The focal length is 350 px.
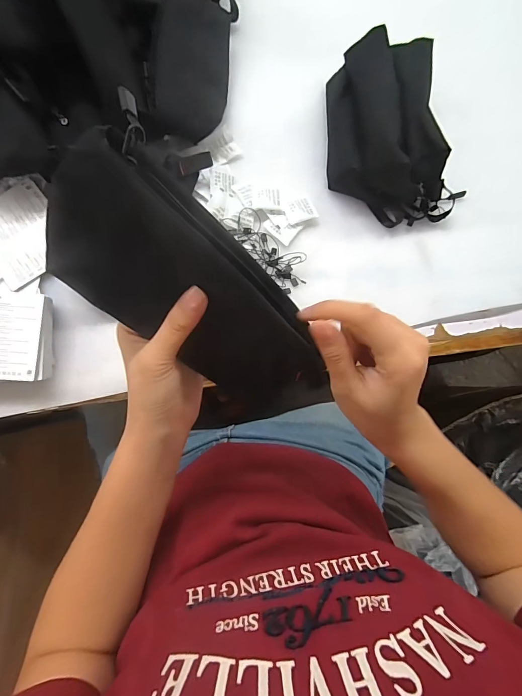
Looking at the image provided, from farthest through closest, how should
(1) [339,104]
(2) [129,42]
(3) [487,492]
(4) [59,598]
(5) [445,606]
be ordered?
1. (1) [339,104]
2. (2) [129,42]
3. (3) [487,492]
4. (4) [59,598]
5. (5) [445,606]

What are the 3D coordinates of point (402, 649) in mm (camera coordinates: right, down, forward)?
(78, 168, 197)

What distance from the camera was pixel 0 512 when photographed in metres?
0.594

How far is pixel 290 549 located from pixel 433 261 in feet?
1.292

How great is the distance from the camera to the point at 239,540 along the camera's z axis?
285 mm

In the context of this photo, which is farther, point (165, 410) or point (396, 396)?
point (165, 410)

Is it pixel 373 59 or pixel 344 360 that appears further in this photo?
pixel 373 59

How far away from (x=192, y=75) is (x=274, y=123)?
0.121 metres

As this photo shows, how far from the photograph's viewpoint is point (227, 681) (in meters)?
0.182

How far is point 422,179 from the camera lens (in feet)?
1.409

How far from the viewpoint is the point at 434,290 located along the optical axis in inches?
18.49

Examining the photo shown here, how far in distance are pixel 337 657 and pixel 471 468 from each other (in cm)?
19.6

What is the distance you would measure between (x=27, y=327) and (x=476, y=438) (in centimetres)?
104.5

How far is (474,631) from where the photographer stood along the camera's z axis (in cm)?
20.7

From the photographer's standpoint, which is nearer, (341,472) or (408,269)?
(341,472)

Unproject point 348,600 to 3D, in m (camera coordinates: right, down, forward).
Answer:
(0.055, 0.159, 0.223)

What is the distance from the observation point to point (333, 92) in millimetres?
446

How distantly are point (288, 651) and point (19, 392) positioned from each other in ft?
1.176

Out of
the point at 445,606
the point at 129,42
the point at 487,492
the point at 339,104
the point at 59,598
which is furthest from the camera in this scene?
the point at 339,104

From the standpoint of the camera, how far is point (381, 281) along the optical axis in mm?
459

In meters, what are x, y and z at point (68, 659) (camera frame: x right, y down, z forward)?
(-0.142, 0.229, 0.261)

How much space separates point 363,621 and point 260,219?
0.402 metres

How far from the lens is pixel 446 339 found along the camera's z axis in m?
0.459
